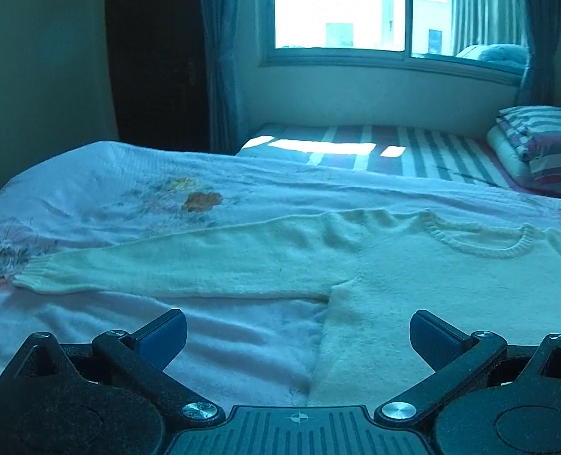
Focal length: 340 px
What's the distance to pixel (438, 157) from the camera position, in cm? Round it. 146 cm.
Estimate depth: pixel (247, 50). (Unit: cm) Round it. 187 cm.
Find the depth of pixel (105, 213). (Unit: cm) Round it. 47 cm.
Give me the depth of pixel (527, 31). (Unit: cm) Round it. 129 cm.
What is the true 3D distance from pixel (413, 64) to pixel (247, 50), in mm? 989 mm.
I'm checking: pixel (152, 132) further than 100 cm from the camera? Yes.
